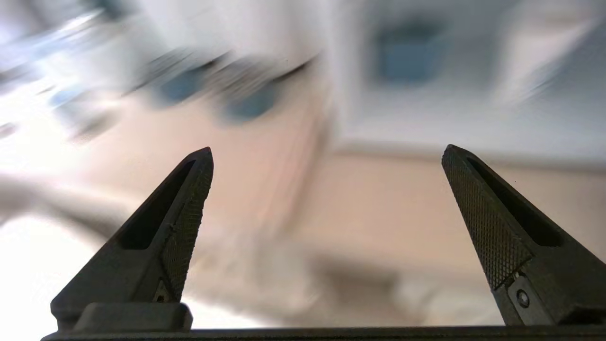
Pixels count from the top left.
Compute the depth of point column 307, row 144 in camera coordinates. Give it in metres. 0.470 metres
Compute the depth of point column 402, row 85 in camera coordinates. Give it in metres. 0.461 metres
Compute the depth of point column 350, row 88 in camera coordinates. Give it in metres. 0.396 metres
Compute the depth of point column 511, row 157 in camera coordinates. Give it in metres. 0.398 metres
Compute the depth of point column 240, row 202 in camera coordinates. Give it in metres. 0.465 metres
Compute the depth of point column 577, row 201 in camera coordinates. Give it in metres. 0.359 metres
